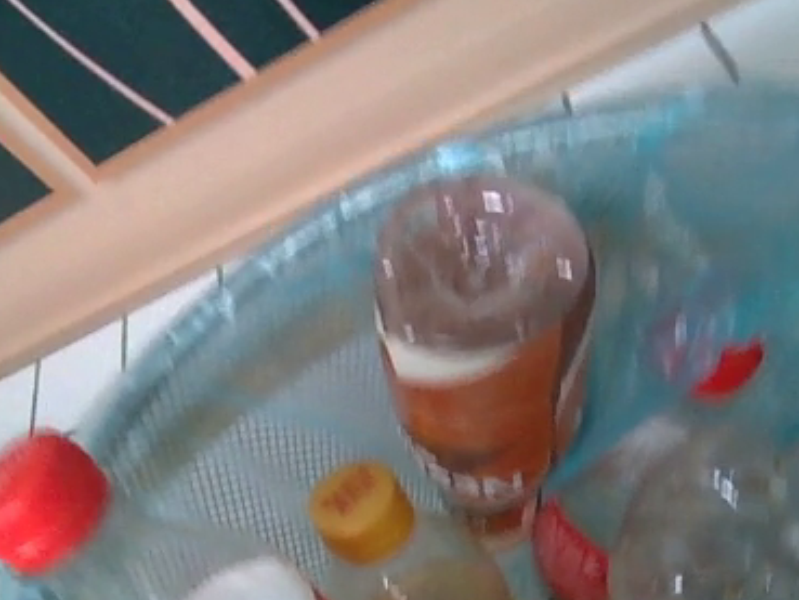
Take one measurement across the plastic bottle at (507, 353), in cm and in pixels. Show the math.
True span: about 5.1 cm
Opposite edges: (382, 353), (585, 353)
Span in pixels = 585 - 382 = 203 px
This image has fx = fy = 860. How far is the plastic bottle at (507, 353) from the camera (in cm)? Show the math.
Distance from the camera = focal length * true span / span in pixels = 860 * 5.1 / 203 = 21.6 cm
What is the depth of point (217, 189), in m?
0.699
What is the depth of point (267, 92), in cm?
63.4
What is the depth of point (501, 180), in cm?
21.4
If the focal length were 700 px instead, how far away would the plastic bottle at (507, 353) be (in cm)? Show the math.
Distance from the camera = focal length * true span / span in pixels = 700 * 5.1 / 203 = 17.6 cm
